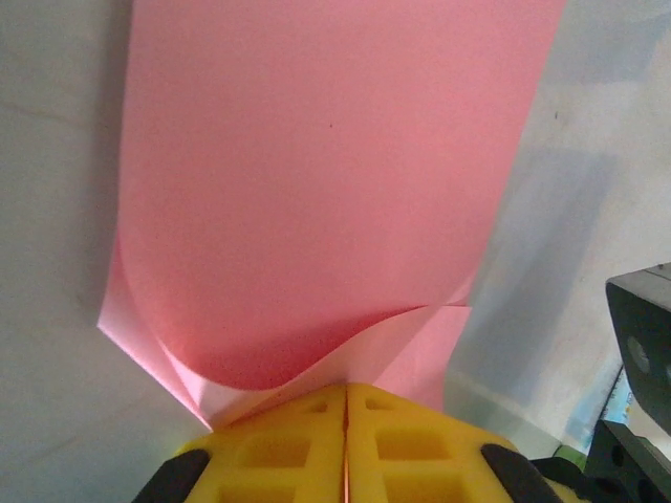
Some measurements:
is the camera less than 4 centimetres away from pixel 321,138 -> No.
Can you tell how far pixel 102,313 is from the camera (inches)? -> About 2.1 inches.
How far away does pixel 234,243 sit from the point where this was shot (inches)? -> About 2.5 inches.
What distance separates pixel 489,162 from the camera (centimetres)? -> About 10.8 centimetres.
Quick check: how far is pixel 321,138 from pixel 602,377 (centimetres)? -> About 35.5 centimetres.
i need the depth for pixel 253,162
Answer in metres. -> About 0.062 metres.
